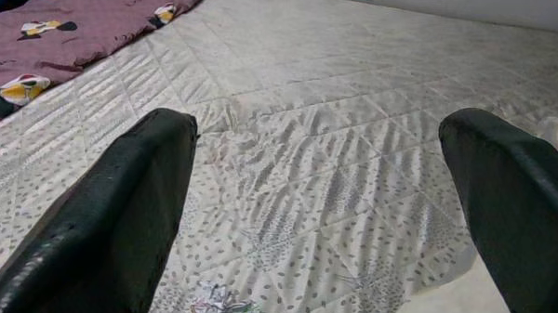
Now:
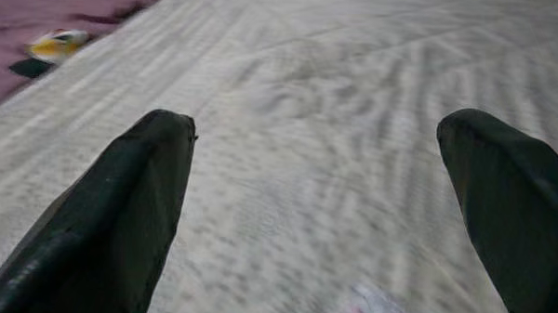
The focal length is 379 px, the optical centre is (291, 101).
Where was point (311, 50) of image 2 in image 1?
[230, 107]
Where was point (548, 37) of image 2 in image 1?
[415, 108]
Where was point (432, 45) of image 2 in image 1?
[326, 109]
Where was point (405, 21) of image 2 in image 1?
[311, 87]
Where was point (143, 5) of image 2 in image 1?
[102, 56]
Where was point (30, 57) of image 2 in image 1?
[0, 98]
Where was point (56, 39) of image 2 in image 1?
[22, 84]
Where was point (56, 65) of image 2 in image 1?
[20, 107]
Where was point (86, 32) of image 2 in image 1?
[48, 79]
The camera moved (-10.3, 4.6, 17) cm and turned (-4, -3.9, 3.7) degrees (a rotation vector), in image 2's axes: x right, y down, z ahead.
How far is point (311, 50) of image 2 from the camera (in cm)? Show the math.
Same point in image 1: (230, 107)
Lens distortion: small
Without the rotation = (230, 107) rotated by (4, 3.9, -3.7) degrees = (256, 84)
Shift in x = 256 − 311 = -55 px
Pixels from centre = 256 − 291 = -35 px
Depth = (focal length × move right − pixels from centre × move ahead) ÷ shift = (379 × (-10.3) − (-35) × 17) ÷ (-55) = (-3903.7 − (-595)) ÷ (-55) = -3308.7 ÷ (-55) = 60.2 cm
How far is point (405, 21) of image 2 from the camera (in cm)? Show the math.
Same point in image 1: (311, 87)
Lens distortion: small
Without the rotation = (311, 87) rotated by (4, 3.9, -3.7) degrees = (335, 58)
Shift in x = 335 − 405 = -70 px
Pixels from centre = 335 − 291 = 44 px
Depth = (focal length × move right − pixels from centre × move ahead) ÷ shift = (379 × (-10.3) − 44 × 17) ÷ (-70) = (-3903.7 − 748) ÷ (-70) = -4651.7 ÷ (-70) = 66.5 cm
